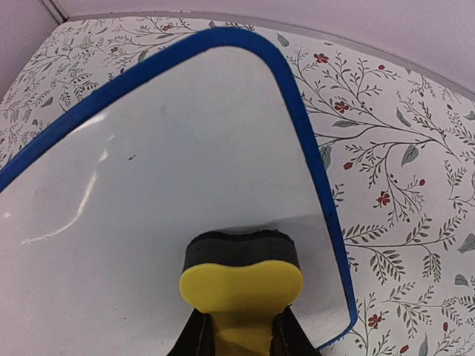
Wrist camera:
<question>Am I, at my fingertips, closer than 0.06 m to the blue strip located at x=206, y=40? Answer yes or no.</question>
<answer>No.</answer>
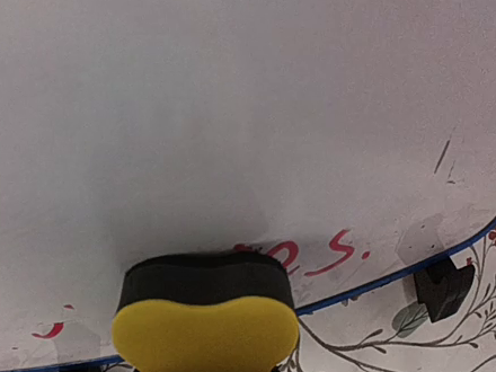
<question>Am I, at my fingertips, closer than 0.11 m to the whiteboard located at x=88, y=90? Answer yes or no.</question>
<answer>Yes.</answer>
